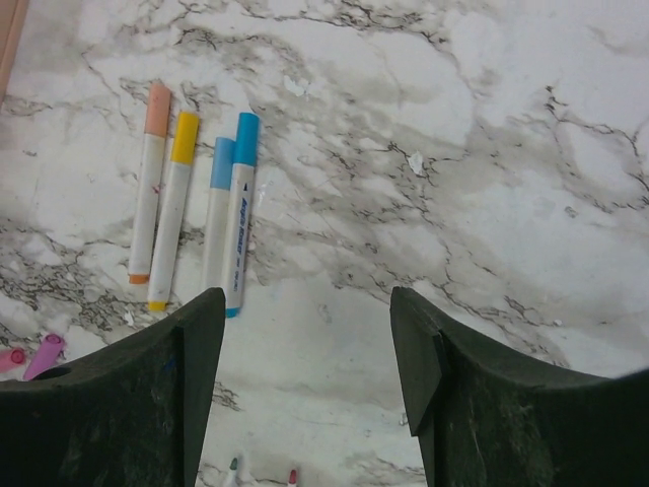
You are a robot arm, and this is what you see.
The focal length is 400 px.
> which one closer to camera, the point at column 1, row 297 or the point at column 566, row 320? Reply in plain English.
The point at column 566, row 320 is nearer the lens.
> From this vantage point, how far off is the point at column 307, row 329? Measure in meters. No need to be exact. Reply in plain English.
About 0.24 meters from the camera.
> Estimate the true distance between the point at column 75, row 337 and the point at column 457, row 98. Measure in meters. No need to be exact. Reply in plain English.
Around 0.28 meters, point to point.
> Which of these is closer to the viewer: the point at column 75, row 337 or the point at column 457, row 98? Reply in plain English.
Closer: the point at column 457, row 98
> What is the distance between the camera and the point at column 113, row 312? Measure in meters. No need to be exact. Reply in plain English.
Maybe 0.26 meters.
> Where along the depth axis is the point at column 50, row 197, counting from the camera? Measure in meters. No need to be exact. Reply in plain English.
Close to 0.26 meters.
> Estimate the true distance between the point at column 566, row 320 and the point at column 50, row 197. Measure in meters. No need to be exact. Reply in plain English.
Estimated: 0.33 meters.
